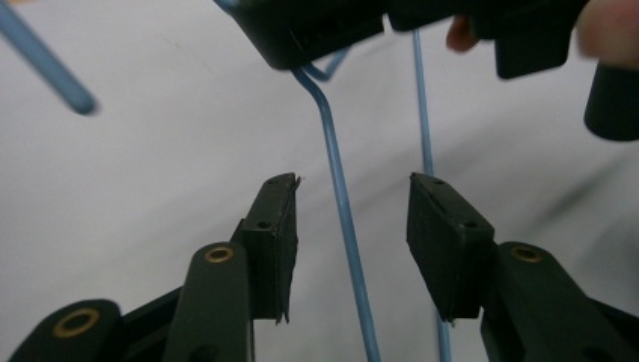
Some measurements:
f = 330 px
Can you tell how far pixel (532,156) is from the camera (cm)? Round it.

21 centimetres

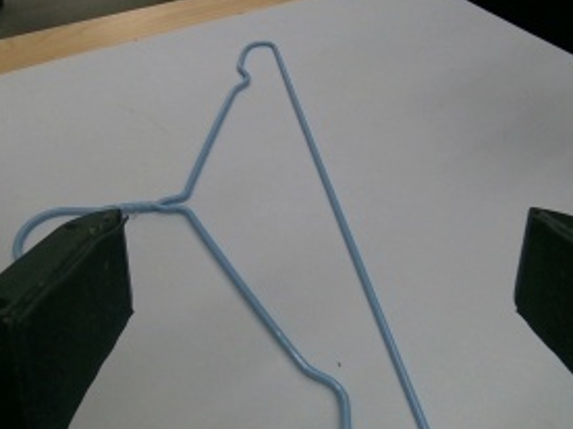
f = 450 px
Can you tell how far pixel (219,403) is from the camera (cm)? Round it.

22 centimetres

